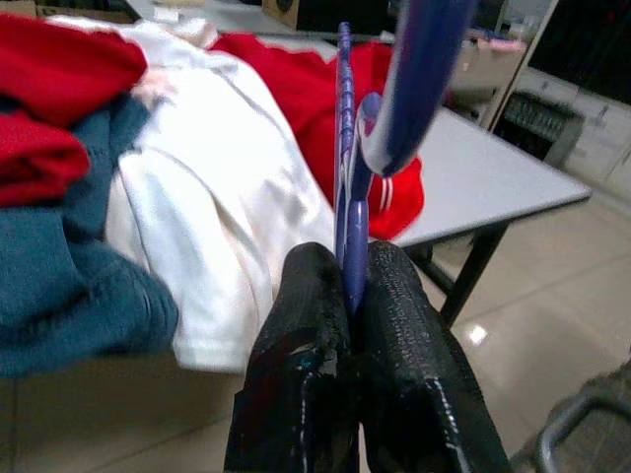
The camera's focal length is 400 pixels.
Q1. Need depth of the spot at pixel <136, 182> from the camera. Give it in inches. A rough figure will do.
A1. 11 in

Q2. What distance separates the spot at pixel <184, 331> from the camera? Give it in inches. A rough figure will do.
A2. 10 in

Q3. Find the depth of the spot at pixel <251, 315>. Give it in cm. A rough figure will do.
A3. 25 cm

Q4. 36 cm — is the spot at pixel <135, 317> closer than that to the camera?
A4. yep

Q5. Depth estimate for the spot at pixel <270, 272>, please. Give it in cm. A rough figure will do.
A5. 27 cm

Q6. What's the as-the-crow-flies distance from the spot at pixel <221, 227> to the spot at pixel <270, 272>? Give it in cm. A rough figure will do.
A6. 4 cm

